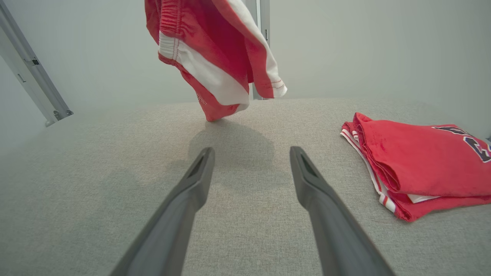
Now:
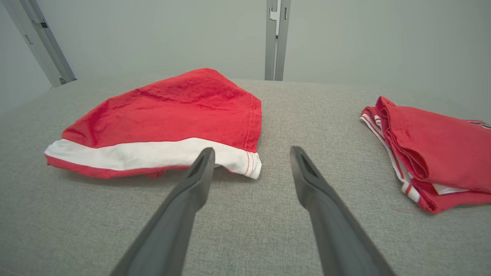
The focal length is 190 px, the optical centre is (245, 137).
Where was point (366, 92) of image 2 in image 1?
[346, 105]
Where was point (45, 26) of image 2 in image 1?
[36, 63]
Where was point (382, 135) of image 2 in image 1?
[360, 149]
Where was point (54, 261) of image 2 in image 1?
out of view
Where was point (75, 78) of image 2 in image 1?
[70, 110]
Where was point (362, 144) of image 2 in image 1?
[343, 160]
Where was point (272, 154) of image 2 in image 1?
[261, 178]
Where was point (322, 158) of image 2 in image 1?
hidden
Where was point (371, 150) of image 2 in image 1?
[351, 165]
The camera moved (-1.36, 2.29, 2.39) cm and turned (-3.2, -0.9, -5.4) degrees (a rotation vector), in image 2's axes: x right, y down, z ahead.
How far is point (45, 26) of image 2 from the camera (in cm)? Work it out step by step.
In image 1: (36, 63)
Lens distortion: too large to triangulate
Depth by eye ~ 78.7 cm
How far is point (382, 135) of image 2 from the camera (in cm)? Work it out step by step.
In image 1: (360, 149)
Lens distortion: small
Without the rotation = (360, 149) rotated by (3.2, 0.9, 5.4) degrees = (363, 149)
Shift in x = 363 - 382 = -19 px
Pixels from centre = 363 - 245 = 118 px
Depth = (focal length * move right - pixels from centre * move ahead) / shift = (190 * (-1.36) - 118 * 2.39) / (-19) = (-258.4 - 282.02) / (-19) = -540.42 / (-19) = 28.4 cm
